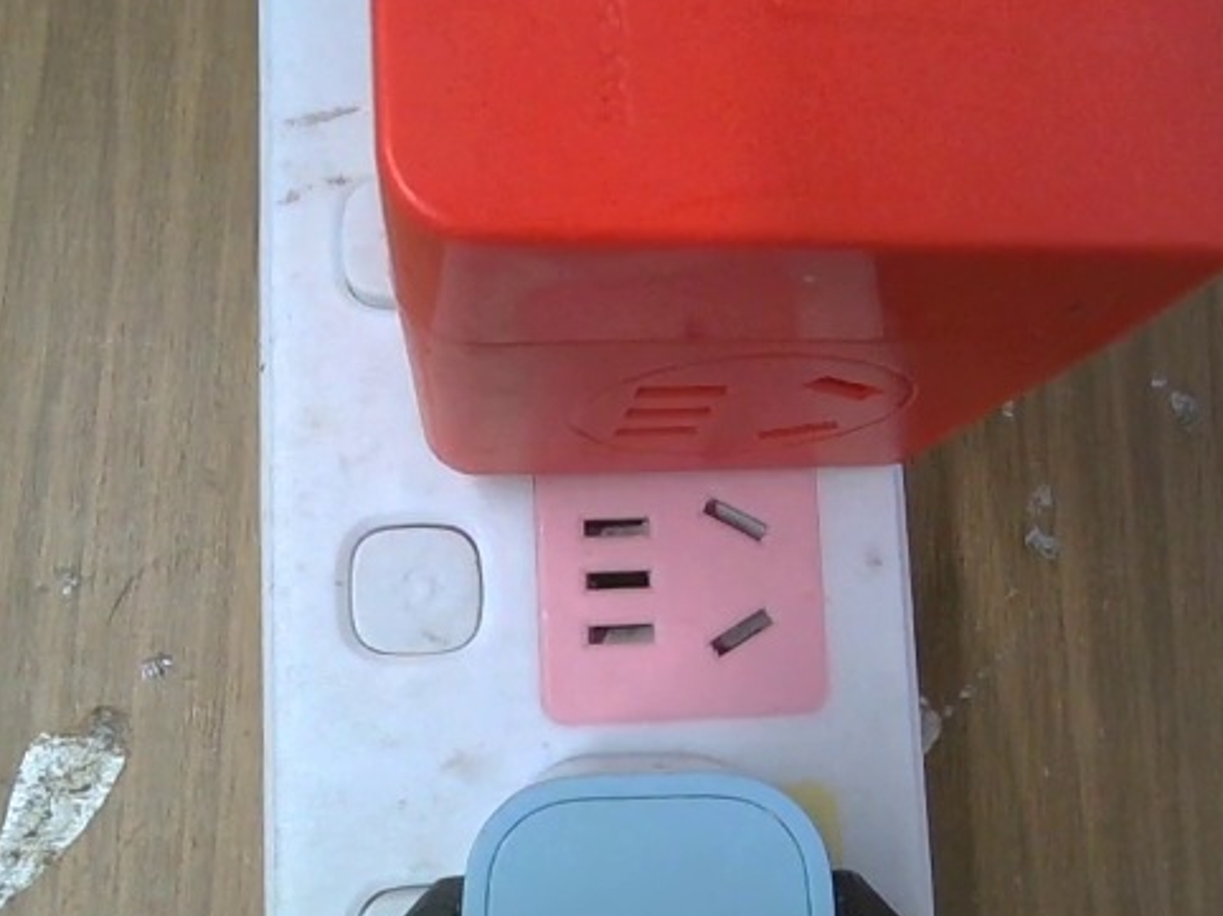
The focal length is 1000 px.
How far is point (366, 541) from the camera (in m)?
0.115
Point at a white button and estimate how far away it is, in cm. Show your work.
Pixel: (417, 574)
Edges: (351, 589), (480, 589)
Apparent size = 480 - 351 = 129 px
True size: about 1.5 cm
Distance = focal length * true size / apparent size = 1000 * 1.5 / 129 = 11.6 cm
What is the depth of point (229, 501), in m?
0.146
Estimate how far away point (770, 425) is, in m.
0.096
